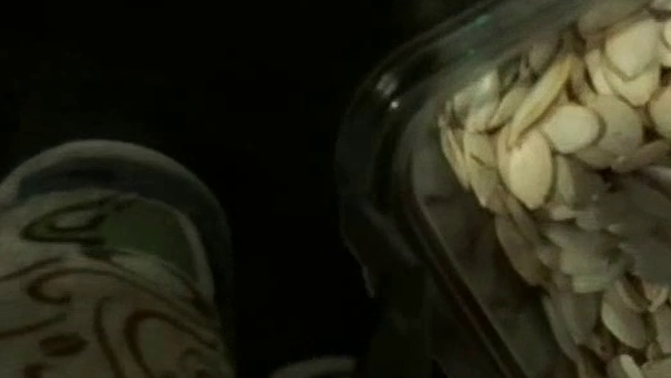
1. Range to the paper cup at (x=70, y=307)? No need to be exact.
~0.17 m
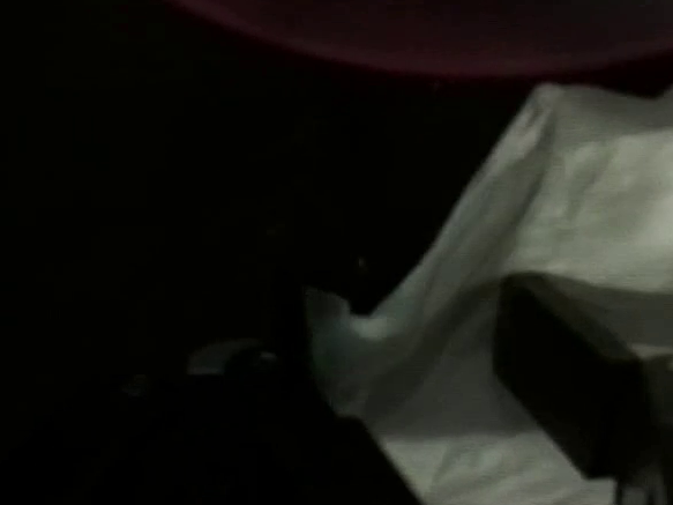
2. Range to point (x=566, y=270)? No need to be exact.
~0.16 m
